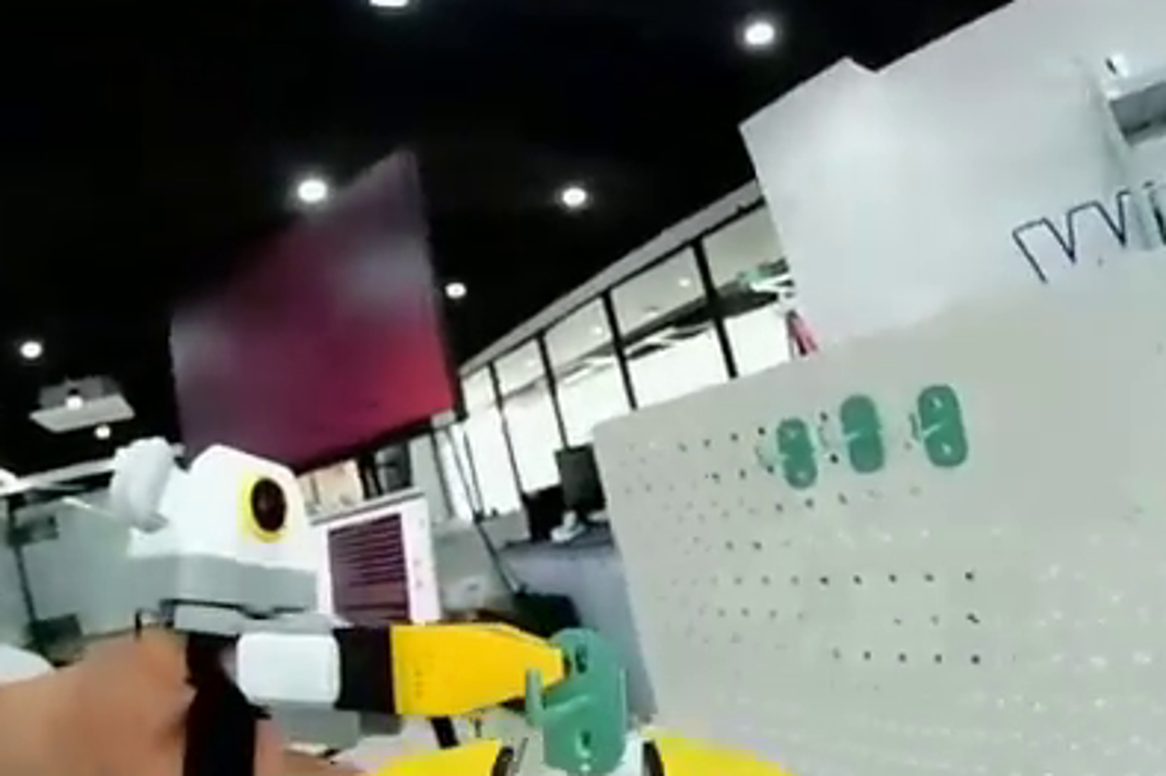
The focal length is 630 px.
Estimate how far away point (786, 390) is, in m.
0.375
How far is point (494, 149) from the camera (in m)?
3.203
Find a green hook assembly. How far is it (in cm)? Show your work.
Pixel: (585, 709)
Opposite edges: (526, 702), (630, 702)
Size in the image = 630 - 526 = 104 px
True size ≈ 2.9 cm
Distance = focal length · true size / size in the image = 630 · 2.9 / 104 = 17.6 cm
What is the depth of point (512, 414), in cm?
601.2
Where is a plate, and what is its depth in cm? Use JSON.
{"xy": [1099, 579], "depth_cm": 22.5}
